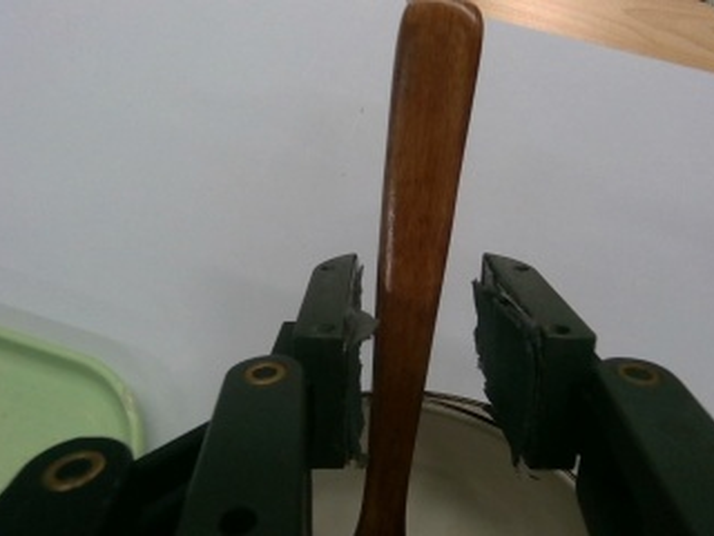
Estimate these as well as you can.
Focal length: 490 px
I'm checking: the surface at (112, 130) further than 10 cm from the camera?
Yes.
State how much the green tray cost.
The photo can't show its price.
The surface at (10, 137) vs the surface at (159, 414), which is nearer the lens?
surface at (159, 414)
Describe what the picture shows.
Two dark gripper fingers are positioned on either side of an upright brown wooden handle, with a pale round dish below it and part of a light green tray at the left on a white surface.
which of the wooden handle at pixel (420, 224) and the surface at (297, 273) does the camera see from farther away
surface at (297, 273)
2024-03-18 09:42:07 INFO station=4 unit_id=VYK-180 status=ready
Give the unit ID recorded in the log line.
The unit ID is VYK-180.
Distance from the wooden handle at pixel (420, 224) to the surface at (112, 130), in cm? A rough figure will do. Just the number.
19
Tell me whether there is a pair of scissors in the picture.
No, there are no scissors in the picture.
